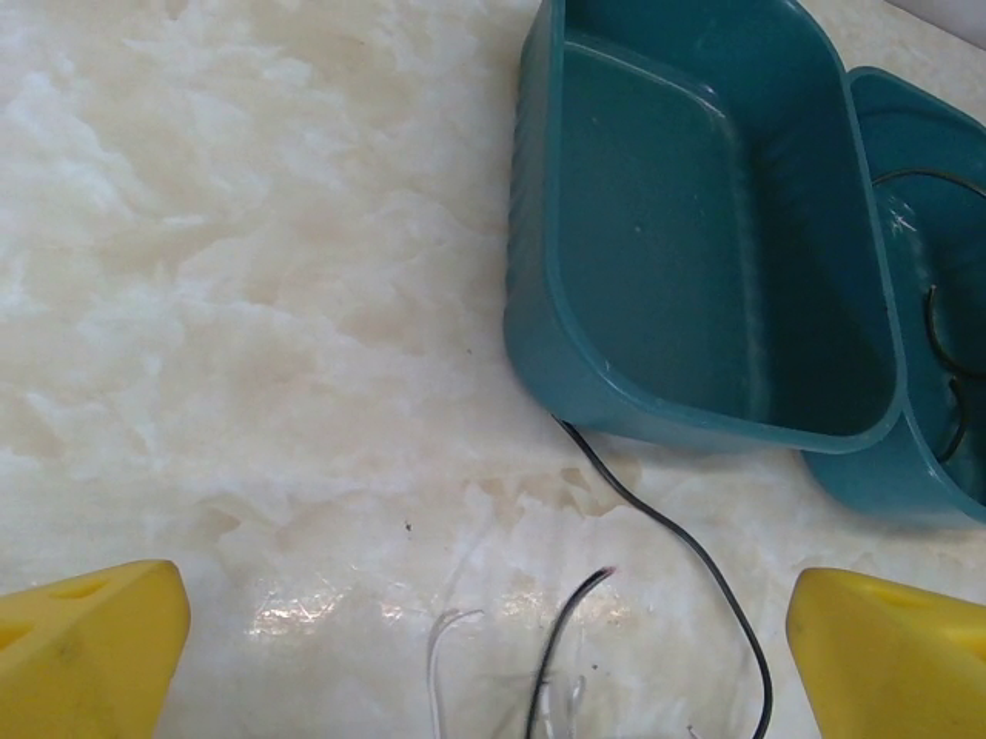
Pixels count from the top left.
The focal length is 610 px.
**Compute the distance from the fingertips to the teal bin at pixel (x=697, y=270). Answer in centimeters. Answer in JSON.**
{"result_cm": 25.4}

